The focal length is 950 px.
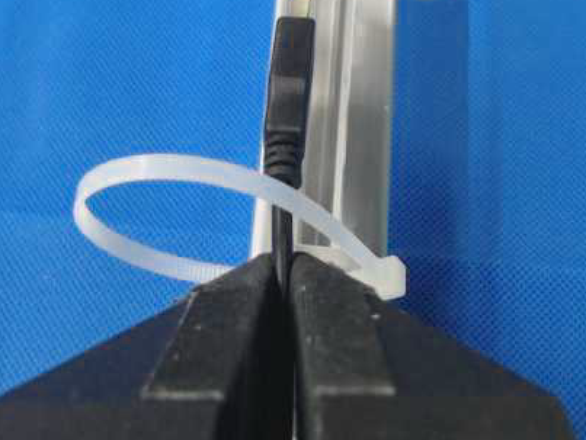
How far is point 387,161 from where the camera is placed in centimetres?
21.6

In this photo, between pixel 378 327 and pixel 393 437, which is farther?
pixel 378 327

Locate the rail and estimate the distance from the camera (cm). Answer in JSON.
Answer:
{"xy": [364, 147], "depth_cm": 21.8}

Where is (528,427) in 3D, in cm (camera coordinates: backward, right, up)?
(-8.1, 2.0, -1.8)

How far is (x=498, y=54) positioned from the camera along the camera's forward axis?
10.37 inches

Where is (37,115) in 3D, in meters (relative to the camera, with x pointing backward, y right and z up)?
(-0.256, -0.069, 0.028)

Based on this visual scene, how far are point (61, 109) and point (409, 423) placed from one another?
0.195m

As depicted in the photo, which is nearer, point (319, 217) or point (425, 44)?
point (319, 217)

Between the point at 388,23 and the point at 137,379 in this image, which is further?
the point at 388,23

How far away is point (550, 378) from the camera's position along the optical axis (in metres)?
0.220

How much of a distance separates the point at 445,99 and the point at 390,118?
41mm

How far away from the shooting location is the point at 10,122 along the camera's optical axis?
25.5 centimetres

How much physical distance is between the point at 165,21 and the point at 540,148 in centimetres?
11.0

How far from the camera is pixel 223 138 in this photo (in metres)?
0.251

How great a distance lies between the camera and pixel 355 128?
0.221 metres

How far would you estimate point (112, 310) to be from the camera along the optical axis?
8.99 inches

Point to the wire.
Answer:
[290, 125]

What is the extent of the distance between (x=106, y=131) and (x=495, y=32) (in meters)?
0.111

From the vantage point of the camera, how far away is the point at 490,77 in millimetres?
260
